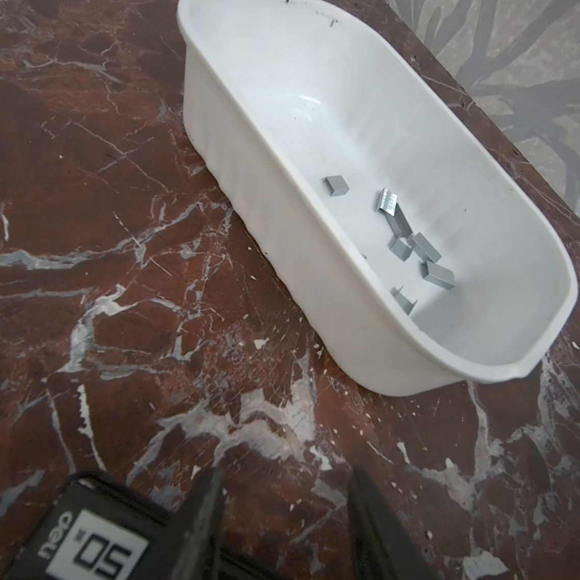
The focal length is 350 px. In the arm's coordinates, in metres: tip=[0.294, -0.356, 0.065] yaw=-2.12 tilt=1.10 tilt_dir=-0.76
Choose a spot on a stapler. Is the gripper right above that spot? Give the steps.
Stapler: at (91, 554)
Spot straight below the gripper: (228, 506)
Error right in the image ~ -0.045 m
Error up in the image ~ -0.013 m
Image right, in the arm's axes = (cos(yaw), sin(yaw)) = (cos(-2.12), sin(-2.12)) = (-0.522, -0.853)
Image up, in the arm's axes = (-sin(yaw), cos(yaw)) = (0.853, -0.522)
Move = error right * image right + error up * image up = -0.045 * (-0.522, -0.853) + (-0.013) * (0.853, -0.522) = (0.012, 0.045) m
New position = tip + move = (0.294, -0.356) + (0.012, 0.045) = (0.306, -0.311) m
Length of the move = sqrt(0.012**2 + 0.045**2) = 0.047 m
Lined up (within 0.02 m)? 0.047 >= 0.02, so no
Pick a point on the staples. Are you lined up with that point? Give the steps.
Staples: at (400, 248)
Spot straight below the gripper: (228, 506)
Error right in the image ~ 0.112 m
Error up in the image ~ 0.151 m
Image right, in the arm's axes = (cos(yaw), sin(yaw)) = (cos(-2.12), sin(-2.12)) = (-0.522, -0.853)
Image up, in the arm's axes = (-sin(yaw), cos(yaw)) = (0.853, -0.522)
Move = error right * image right + error up * image up = 0.112 * (-0.522, -0.853) + 0.151 * (0.853, -0.522) = (0.070, -0.174) m
New position = tip + move = (0.294, -0.356) + (0.070, -0.174) = (0.364, -0.530) m
Length of the move = sqrt(0.070**2 + (-0.174)**2) = 0.188 m
Lined up (within 0.02 m)? 0.188 >= 0.02, so no
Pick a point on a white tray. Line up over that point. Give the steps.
White tray: at (273, 224)
Spot straight below the gripper: (228, 506)
Error right in the image ~ 0.004 m
Error up in the image ~ 0.110 m
Image right, in the arm's axes = (cos(yaw), sin(yaw)) = (cos(-2.12), sin(-2.12)) = (-0.522, -0.853)
Image up, in the arm's axes = (-sin(yaw), cos(yaw)) = (0.853, -0.522)
Move = error right * image right + error up * image up = 0.004 * (-0.522, -0.853) + 0.110 * (0.853, -0.522) = (0.092, -0.061) m
New position = tip + move = (0.294, -0.356) + (0.092, -0.061) = (0.386, -0.417) m
Length of the move = sqrt(0.092**2 + (-0.061)**2) = 0.110 m
Lined up before the move (within 0.02 m)? 0.110 >= 0.02, so no
